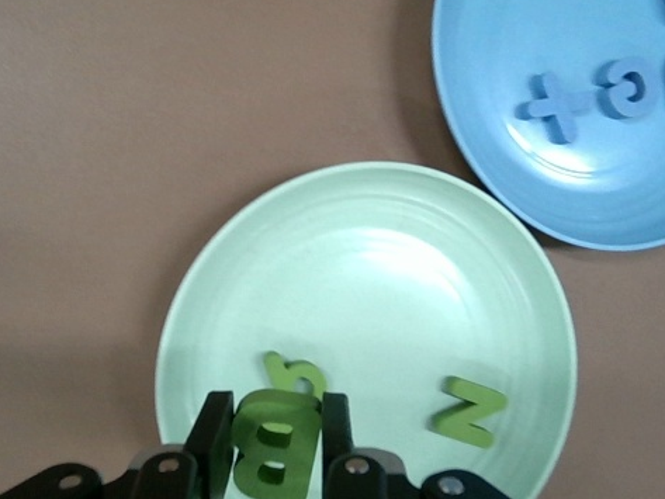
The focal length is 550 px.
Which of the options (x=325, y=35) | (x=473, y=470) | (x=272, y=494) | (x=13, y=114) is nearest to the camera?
(x=272, y=494)

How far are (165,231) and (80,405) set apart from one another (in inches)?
3.53

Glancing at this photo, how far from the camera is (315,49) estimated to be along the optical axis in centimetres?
26.4

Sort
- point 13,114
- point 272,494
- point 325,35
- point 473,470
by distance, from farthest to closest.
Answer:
1. point 473,470
2. point 325,35
3. point 13,114
4. point 272,494

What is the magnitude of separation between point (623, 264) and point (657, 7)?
5.63 inches

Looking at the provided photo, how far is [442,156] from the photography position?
0.282m

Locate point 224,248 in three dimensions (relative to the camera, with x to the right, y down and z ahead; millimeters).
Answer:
(-47, -1, 237)

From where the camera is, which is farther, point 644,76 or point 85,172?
point 644,76

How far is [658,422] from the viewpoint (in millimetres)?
317

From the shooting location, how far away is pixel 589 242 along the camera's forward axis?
0.273 metres

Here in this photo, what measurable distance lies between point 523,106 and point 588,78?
4.2cm

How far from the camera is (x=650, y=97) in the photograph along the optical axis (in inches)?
11.59

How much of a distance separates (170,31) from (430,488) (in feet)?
0.738

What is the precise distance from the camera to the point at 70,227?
0.801 feet

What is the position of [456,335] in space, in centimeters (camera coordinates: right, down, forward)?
(6.3, 4.4, 28.3)

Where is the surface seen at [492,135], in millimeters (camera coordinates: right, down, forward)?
(82, -58, 281)

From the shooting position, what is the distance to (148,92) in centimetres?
24.8

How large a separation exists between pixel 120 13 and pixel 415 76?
14.5 cm

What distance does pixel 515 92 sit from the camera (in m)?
0.285

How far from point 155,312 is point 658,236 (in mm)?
256

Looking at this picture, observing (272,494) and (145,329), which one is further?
(145,329)

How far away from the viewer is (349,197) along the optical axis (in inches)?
10.20

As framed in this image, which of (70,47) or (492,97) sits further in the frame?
(492,97)
